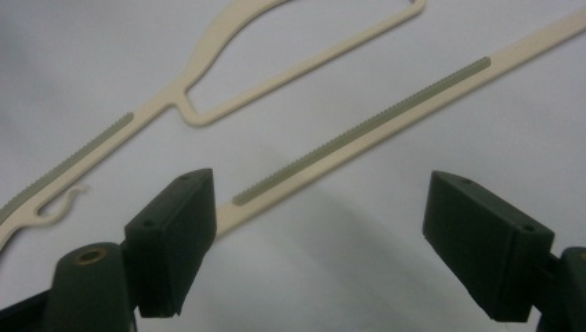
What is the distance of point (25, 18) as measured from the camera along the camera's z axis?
199 millimetres

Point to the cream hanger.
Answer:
(360,132)

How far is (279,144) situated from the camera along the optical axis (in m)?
0.153

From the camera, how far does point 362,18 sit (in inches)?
6.94

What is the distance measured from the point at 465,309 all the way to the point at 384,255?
1.45 inches

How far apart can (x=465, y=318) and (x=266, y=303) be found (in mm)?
81

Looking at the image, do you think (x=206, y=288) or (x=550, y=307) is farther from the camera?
(x=206, y=288)

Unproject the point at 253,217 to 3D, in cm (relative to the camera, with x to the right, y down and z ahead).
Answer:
(-1.8, 2.4, 14.1)

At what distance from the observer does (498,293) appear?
0.068 metres

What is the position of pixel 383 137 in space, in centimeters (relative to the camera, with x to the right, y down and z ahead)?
(4.5, -1.4, 14.9)

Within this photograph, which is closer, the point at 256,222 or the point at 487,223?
the point at 487,223

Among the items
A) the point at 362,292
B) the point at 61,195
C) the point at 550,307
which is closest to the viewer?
the point at 550,307

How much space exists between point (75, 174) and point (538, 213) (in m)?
0.223

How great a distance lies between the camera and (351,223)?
0.137 metres

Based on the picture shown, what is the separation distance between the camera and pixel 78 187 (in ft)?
0.503

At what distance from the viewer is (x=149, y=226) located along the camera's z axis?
0.065m

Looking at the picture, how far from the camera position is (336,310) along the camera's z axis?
125mm

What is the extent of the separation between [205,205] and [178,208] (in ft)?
0.055
